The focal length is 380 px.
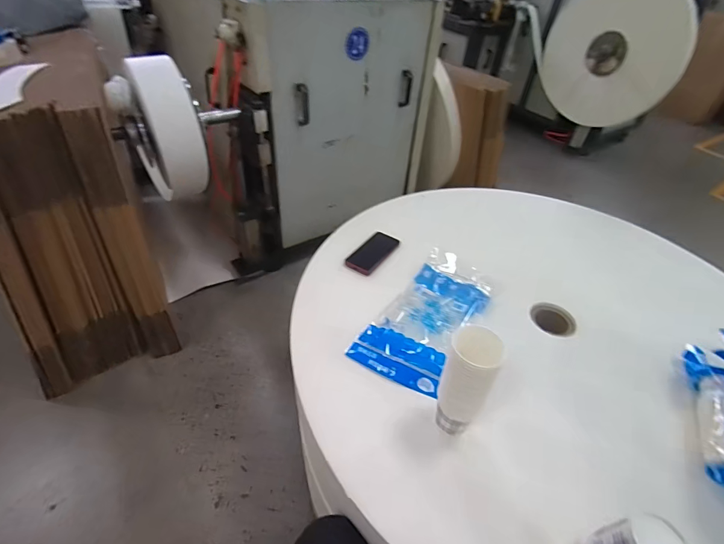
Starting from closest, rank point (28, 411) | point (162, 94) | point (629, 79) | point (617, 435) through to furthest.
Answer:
1. point (617, 435)
2. point (162, 94)
3. point (28, 411)
4. point (629, 79)

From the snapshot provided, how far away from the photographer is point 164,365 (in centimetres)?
135.6

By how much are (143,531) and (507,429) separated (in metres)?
0.983

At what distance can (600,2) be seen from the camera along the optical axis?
2.098 metres

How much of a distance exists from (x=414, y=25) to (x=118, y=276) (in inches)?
49.89

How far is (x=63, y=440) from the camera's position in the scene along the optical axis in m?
1.186

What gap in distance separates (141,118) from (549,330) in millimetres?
1179

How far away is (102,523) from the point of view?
1019mm

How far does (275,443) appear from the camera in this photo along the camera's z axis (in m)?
1.183

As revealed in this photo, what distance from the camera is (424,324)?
0.788m

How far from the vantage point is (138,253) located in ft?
3.660

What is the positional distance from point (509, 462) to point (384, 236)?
0.600 metres

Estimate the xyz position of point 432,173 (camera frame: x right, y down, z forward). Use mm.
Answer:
(339, -469, 1842)

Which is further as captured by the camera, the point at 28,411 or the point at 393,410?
the point at 28,411

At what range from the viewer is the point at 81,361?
1.260m

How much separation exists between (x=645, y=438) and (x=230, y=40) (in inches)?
53.23

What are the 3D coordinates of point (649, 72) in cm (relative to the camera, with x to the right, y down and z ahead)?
(148.2, -102.6, 198.1)

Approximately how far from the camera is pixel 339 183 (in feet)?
5.334

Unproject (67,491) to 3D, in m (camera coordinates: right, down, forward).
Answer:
(-0.818, 0.609, 1.067)

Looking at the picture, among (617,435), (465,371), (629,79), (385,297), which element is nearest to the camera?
(465,371)

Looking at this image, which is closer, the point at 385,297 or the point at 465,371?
the point at 465,371

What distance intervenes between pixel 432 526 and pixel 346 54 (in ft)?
4.264

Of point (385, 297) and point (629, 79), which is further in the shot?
point (629, 79)
